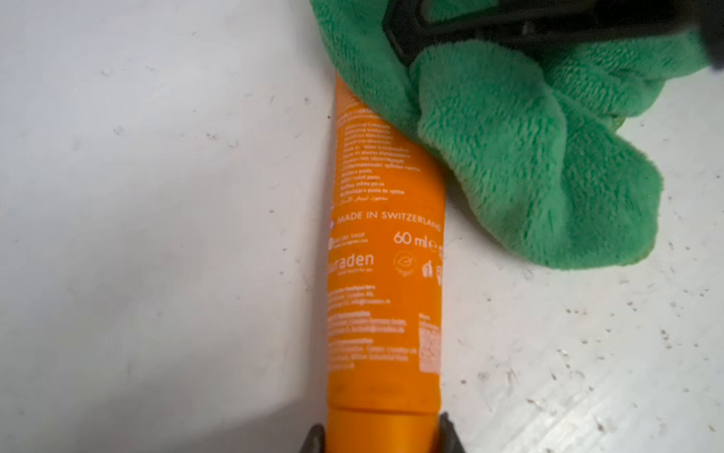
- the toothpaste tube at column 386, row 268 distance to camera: 92 millimeters
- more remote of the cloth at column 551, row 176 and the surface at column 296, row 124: the surface at column 296, row 124
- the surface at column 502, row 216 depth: 101 millimeters
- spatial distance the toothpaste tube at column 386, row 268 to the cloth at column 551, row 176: 50 millimeters
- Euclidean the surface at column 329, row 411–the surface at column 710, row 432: 116 millimeters
